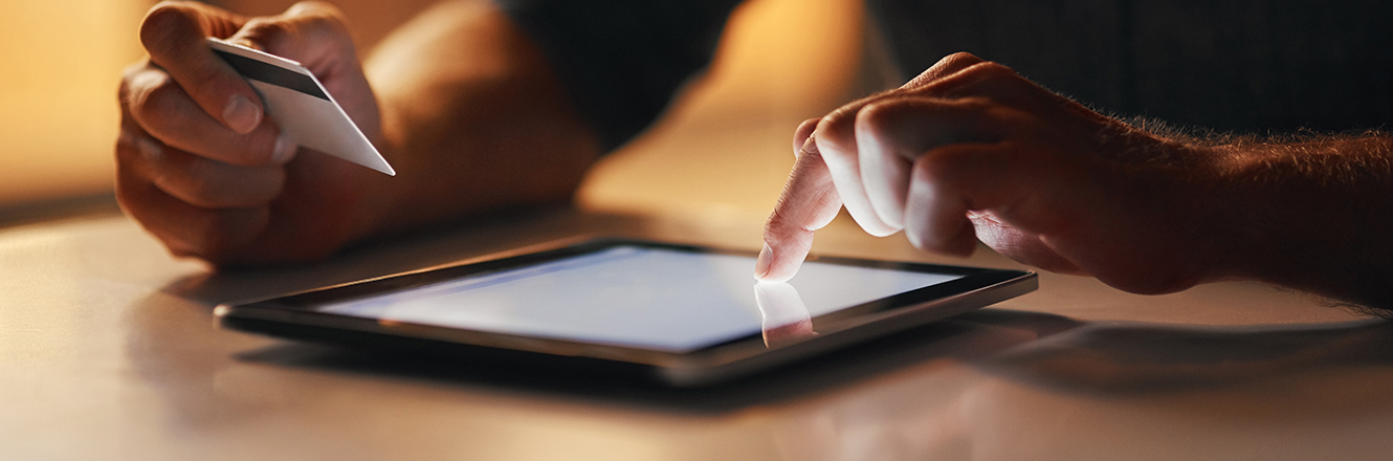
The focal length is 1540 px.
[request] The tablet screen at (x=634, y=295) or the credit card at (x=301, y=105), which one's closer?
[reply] tablet screen
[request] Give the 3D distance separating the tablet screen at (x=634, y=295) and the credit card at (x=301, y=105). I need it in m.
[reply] 0.18
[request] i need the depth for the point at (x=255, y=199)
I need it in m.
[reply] 0.63
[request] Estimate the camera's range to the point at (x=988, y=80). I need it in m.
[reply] 0.47
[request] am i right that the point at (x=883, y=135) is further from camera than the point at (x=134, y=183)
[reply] No
